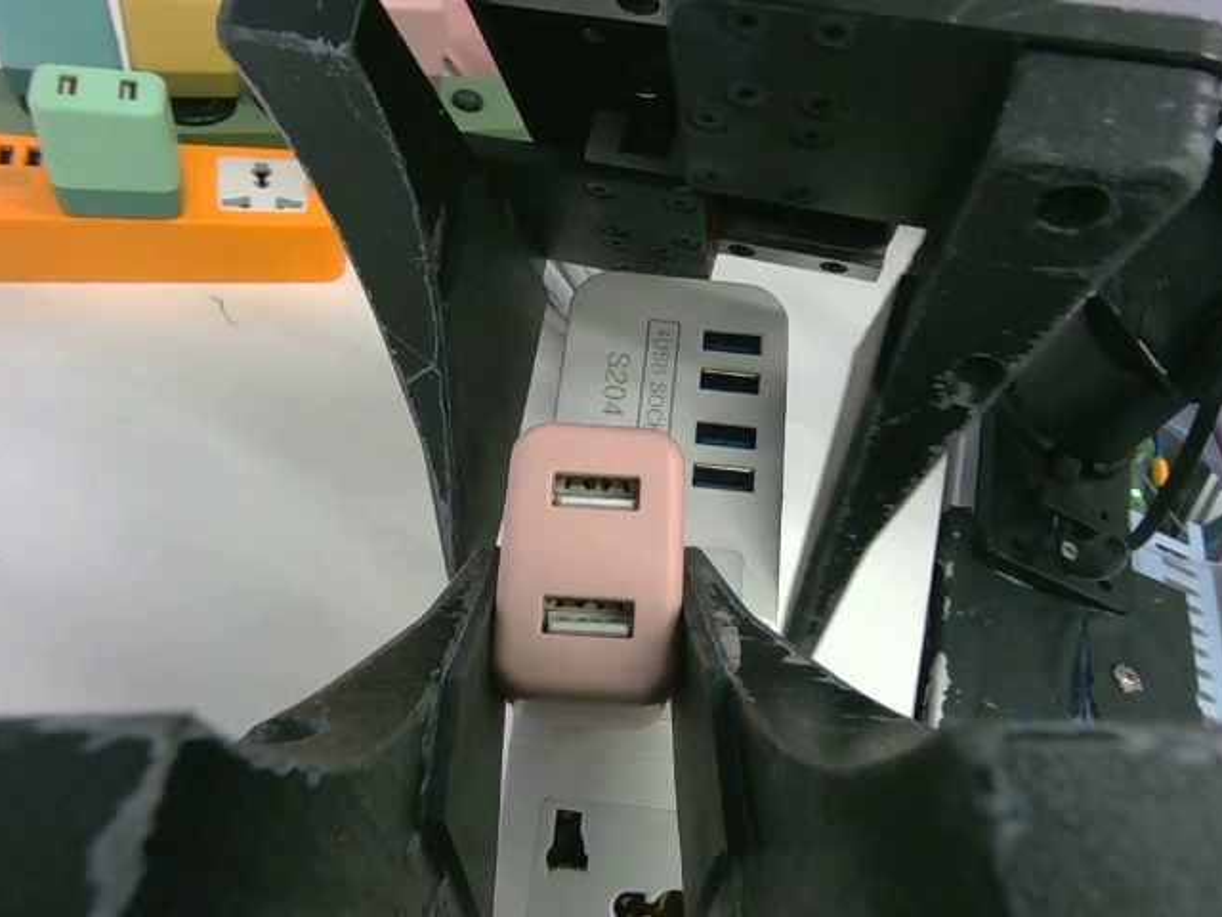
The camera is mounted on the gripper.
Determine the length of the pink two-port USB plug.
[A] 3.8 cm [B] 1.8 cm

A

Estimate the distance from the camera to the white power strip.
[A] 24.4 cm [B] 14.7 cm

B

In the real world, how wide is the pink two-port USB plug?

2.5 cm

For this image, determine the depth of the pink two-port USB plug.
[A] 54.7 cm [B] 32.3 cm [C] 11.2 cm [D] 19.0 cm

C

